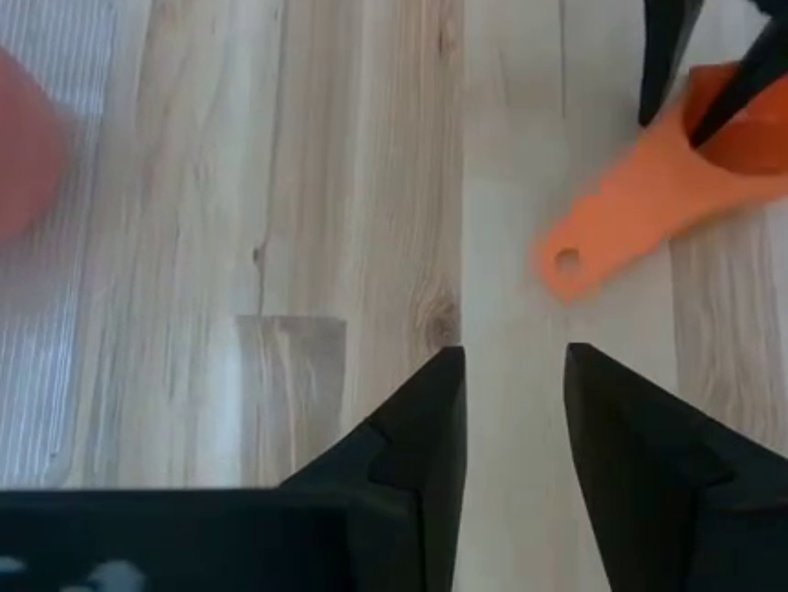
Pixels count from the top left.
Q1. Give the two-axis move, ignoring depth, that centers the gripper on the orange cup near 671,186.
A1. 70mm right, 8mm up

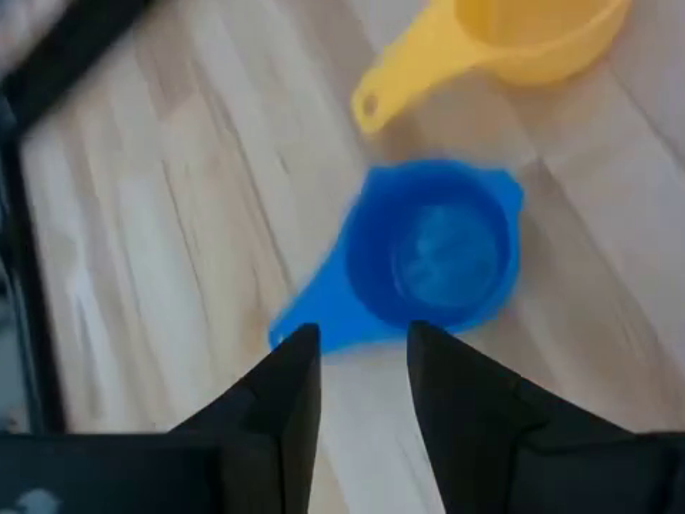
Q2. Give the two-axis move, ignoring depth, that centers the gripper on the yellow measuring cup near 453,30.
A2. 51mm right, 83mm up

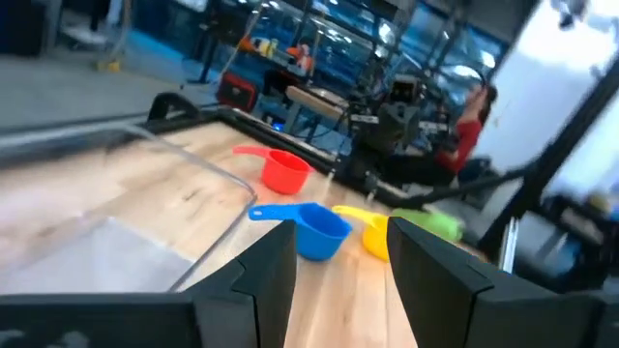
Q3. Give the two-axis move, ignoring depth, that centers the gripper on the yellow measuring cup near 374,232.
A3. 89mm right, 201mm down

